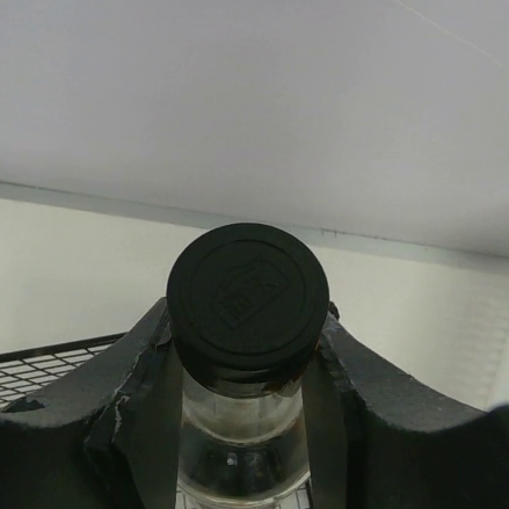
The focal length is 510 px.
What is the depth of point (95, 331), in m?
0.456
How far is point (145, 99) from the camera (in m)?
0.368
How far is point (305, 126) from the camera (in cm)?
36.0
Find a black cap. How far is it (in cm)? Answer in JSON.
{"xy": [246, 289], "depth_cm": 10.1}
